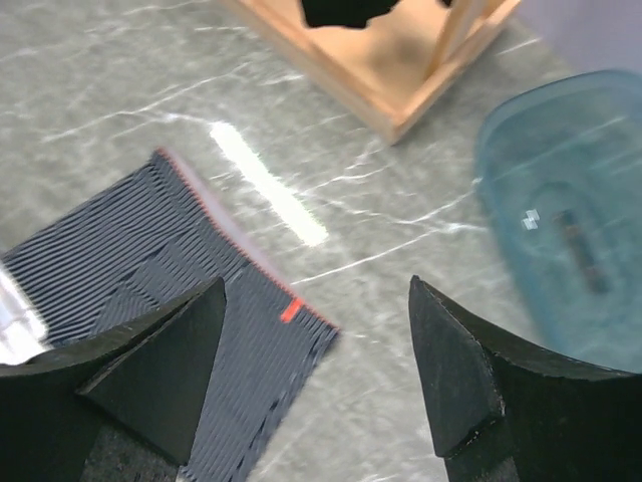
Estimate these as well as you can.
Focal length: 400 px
Q: Of the point at (x=311, y=432) and the point at (x=413, y=319), is the latter farther from the camera?
A. Yes
B. No
A: B. No
Q: Between the point at (x=311, y=432) and the point at (x=462, y=301), what's the distance?
A. 0.136 m
B. 0.385 m
C. 0.229 m
D. 0.648 m
A: C. 0.229 m
Q: What distance is there between the point at (x=74, y=449) and the point at (x=413, y=319)?
A. 0.204 m
B. 0.103 m
A: B. 0.103 m
Q: How far would I have to move to get from the point at (x=329, y=334) to the point at (x=475, y=414) in a straight line?
A. 1.702 m
B. 0.382 m
C. 0.807 m
D. 3.592 m
A: B. 0.382 m
